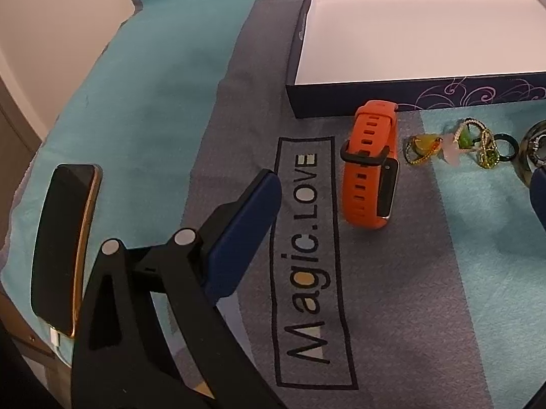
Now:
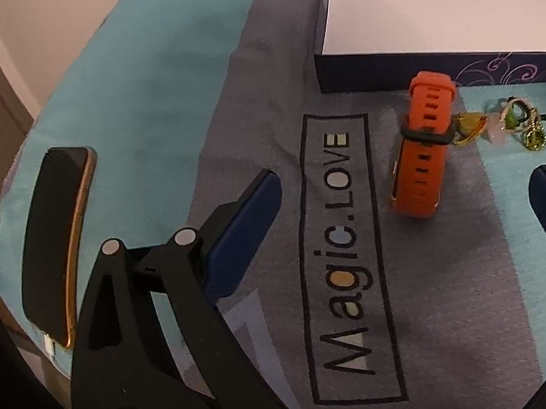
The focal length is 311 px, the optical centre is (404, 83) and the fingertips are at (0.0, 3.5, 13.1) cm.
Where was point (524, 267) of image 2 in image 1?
[470, 277]
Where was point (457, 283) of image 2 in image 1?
[405, 287]
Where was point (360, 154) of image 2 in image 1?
[326, 173]
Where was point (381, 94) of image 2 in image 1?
[348, 119]
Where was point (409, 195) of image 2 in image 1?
[351, 209]
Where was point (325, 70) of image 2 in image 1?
[298, 99]
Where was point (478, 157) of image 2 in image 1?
[432, 176]
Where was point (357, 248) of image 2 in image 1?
[318, 253]
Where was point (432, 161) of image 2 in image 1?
[368, 180]
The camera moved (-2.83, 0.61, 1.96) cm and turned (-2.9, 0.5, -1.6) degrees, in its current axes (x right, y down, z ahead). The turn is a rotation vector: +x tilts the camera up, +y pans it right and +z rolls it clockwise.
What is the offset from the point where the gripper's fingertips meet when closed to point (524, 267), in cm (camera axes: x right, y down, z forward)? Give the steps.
In image 1: (470, 277)
Lens distortion: too large to triangulate
Depth ≈ 12.5 cm
Right of the camera ≈ 5.9 cm
Down from the camera ≈ 9.1 cm
From the fingertips = (right, down, depth) − fingertips = (5.9, 9.1, 12.5) − (0.0, 3.5, 13.1) = (5.9, 5.6, -0.6) cm
Between the fingers? no
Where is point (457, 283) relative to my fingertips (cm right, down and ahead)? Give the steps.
In image 1: (405, 287)
Lens distortion: too large to triangulate
Depth ≈ 12.0 cm
Right of the camera ≈ 2.4 cm
Down from the camera ≈ 9.2 cm
From the fingertips = (right, down, depth) − fingertips = (2.4, 9.2, 12.0) − (0.0, 3.5, 13.1) = (2.4, 5.7, -1.1) cm
Between the fingers? no
